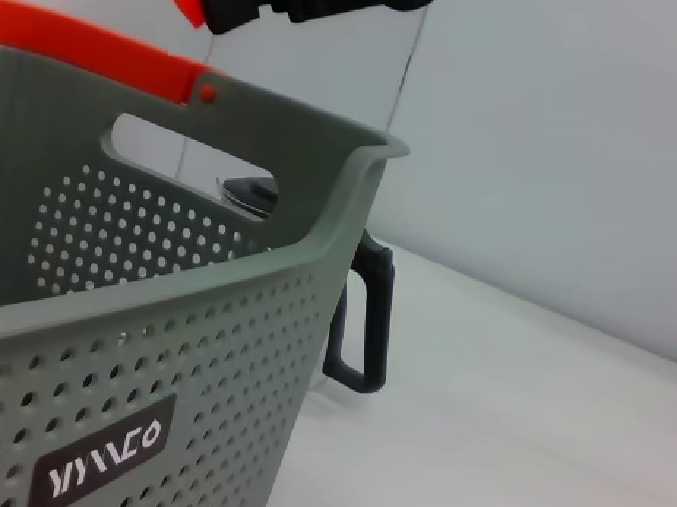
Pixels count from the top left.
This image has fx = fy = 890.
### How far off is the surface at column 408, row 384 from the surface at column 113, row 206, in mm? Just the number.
267

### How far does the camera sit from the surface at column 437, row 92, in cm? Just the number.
96

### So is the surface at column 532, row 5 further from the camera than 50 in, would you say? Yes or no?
No

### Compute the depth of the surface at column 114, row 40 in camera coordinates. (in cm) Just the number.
46

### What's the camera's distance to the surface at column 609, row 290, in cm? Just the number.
92

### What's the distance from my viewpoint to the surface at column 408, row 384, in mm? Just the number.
639

